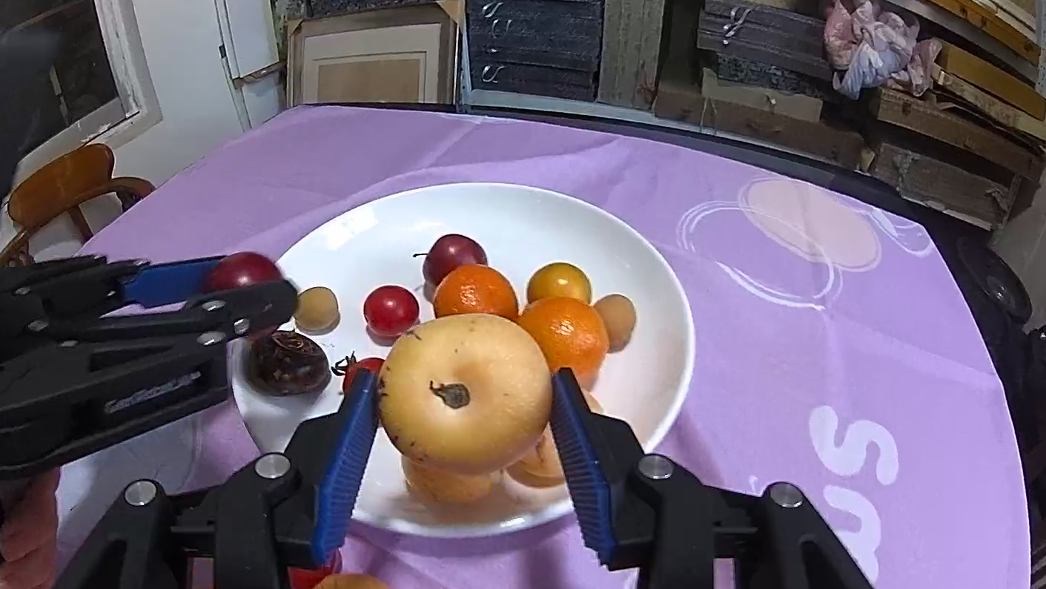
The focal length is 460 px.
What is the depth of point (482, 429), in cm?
10.5
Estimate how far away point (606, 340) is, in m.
0.211
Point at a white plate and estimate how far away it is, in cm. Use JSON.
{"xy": [525, 229], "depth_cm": 32.8}
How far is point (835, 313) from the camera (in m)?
0.252
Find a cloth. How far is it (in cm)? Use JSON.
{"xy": [846, 376], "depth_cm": 21.0}
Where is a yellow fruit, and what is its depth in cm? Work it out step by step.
Location: (462, 383)
Endpoints: (465, 314), (465, 474)
Size in the image = 474 - 314 = 160 px
Physical size: about 4.2 cm
Depth = focal length * physical size / size in the image = 460 * 4.2 / 160 = 12.1 cm
